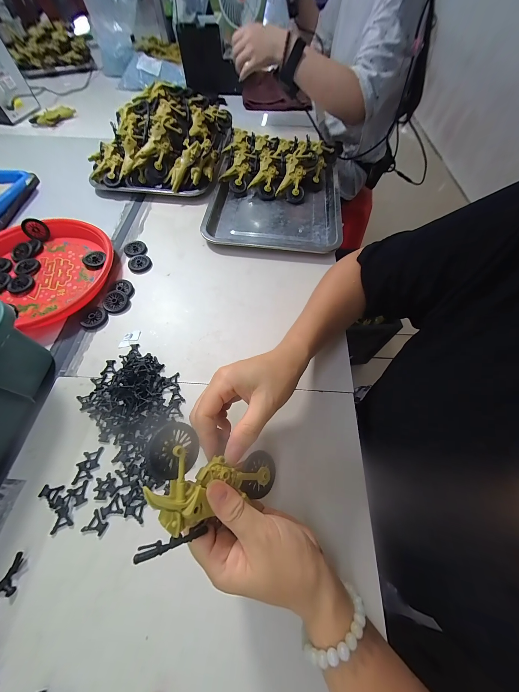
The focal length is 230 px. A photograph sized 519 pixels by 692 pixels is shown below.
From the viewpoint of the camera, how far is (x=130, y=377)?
0.303 m

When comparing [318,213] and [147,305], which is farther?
[318,213]

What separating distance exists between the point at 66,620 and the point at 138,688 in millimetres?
83

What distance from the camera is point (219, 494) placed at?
167mm

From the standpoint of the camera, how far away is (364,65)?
0.543 meters

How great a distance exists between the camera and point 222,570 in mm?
162

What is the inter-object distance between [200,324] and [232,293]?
0.077 meters

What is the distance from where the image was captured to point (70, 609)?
0.212 metres

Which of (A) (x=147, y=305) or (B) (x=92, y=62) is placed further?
(B) (x=92, y=62)

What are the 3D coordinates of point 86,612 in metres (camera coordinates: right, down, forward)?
(-0.155, 0.239, 0.211)

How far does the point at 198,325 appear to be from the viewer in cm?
36.0

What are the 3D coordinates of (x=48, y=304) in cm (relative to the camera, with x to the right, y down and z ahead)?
(-33.4, -6.6, 37.0)

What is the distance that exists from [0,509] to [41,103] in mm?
1138

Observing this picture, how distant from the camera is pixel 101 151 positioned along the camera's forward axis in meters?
0.511

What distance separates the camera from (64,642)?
201 millimetres

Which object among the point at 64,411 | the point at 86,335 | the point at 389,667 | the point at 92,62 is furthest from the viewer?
the point at 92,62

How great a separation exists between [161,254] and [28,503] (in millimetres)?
388

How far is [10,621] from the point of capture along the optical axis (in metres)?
0.207

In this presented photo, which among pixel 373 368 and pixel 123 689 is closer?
pixel 123 689

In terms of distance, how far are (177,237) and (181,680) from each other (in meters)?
0.564

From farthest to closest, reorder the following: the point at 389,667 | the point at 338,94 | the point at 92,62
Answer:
1. the point at 92,62
2. the point at 338,94
3. the point at 389,667

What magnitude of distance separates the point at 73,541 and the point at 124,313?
0.920ft

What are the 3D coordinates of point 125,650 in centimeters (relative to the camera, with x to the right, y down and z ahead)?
(-11.5, 26.1, 20.1)
